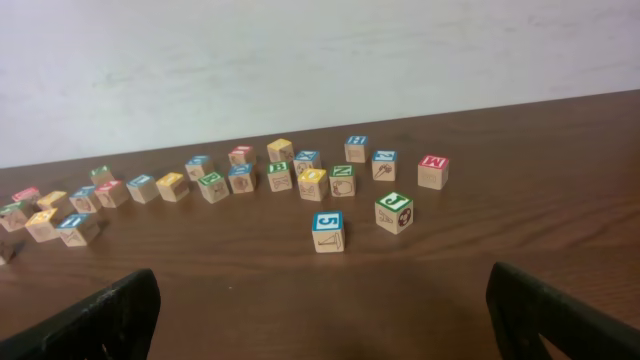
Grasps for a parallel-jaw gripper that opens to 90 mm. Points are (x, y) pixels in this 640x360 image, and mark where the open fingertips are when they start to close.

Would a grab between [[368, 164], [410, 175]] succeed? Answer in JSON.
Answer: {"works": true}

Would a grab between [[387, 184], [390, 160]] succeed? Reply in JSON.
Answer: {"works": true}

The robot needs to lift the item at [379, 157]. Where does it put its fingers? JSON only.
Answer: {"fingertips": [[366, 170], [405, 172]]}

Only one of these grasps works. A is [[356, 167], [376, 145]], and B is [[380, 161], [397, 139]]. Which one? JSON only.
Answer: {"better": "A", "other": "misses"}

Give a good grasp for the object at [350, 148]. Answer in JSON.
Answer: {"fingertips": [[342, 153], [375, 156]]}

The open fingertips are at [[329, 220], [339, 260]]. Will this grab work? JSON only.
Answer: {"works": true}

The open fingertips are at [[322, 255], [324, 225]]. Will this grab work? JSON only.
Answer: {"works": true}

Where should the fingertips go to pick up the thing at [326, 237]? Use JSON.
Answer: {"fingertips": [[307, 240], [355, 237]]}

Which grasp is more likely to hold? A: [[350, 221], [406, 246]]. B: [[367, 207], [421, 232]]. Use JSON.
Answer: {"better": "B", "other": "misses"}

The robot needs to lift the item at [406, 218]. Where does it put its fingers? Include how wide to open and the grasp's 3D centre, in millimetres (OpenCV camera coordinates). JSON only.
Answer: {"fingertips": [[364, 211], [425, 227]], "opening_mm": 71, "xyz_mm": [84, 44, 356]}

